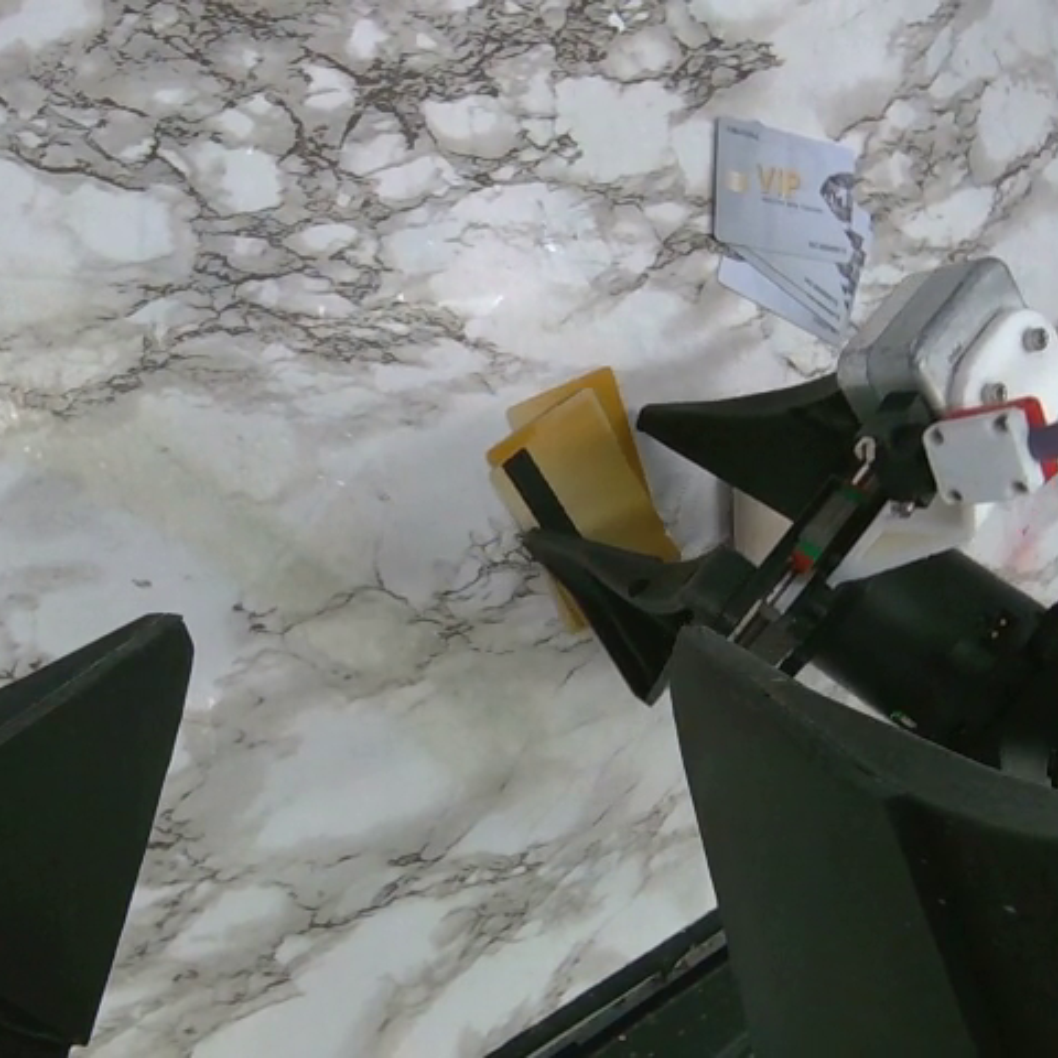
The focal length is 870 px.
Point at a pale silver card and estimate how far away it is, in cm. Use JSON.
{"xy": [783, 186], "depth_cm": 39.3}
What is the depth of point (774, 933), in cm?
9.9
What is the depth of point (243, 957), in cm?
31.3
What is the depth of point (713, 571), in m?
0.243
